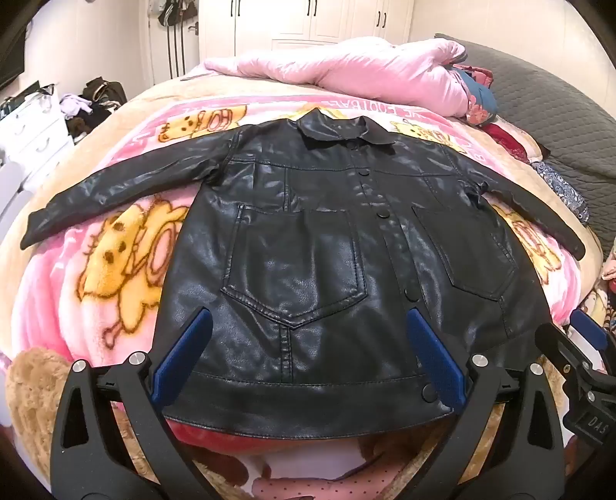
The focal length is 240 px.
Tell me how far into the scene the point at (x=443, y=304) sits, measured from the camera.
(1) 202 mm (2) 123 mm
(1) 202 mm
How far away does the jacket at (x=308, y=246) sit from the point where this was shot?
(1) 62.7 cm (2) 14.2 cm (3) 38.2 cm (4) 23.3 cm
(4) 23.3 cm
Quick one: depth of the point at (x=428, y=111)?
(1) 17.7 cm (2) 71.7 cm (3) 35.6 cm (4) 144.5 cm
(2) 71.7 cm
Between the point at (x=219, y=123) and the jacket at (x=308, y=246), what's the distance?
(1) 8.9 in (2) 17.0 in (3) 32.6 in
(2) 17.0 in
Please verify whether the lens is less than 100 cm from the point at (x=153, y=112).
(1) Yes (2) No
(1) Yes
